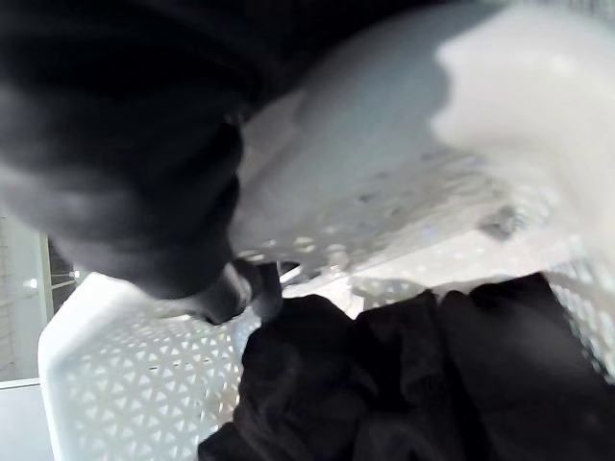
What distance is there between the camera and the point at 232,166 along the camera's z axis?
6.1cm

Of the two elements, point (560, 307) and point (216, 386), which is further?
point (216, 386)

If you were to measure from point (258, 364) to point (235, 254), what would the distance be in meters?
0.096

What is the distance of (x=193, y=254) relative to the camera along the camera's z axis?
0.230 ft

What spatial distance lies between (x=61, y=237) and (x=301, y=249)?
79 millimetres

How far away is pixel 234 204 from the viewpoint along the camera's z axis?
0.072 meters

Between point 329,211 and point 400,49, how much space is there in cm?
4.8

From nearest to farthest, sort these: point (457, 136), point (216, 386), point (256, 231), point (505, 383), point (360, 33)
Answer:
1. point (360, 33)
2. point (457, 136)
3. point (256, 231)
4. point (505, 383)
5. point (216, 386)

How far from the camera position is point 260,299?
5.39 inches

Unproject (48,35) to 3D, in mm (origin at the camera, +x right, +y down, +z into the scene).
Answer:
(-29, -24, 34)

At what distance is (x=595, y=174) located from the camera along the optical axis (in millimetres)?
69

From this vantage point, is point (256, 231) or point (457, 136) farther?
point (256, 231)

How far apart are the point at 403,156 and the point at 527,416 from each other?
0.111m

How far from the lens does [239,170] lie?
0.228 feet

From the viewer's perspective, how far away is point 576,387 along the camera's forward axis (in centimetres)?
10.9

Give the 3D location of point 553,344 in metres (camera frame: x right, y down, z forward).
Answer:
(0.109, 0.044, 0.124)

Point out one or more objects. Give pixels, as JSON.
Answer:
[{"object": "black garment", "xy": [404, 375]}]

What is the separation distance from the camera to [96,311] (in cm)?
15.2
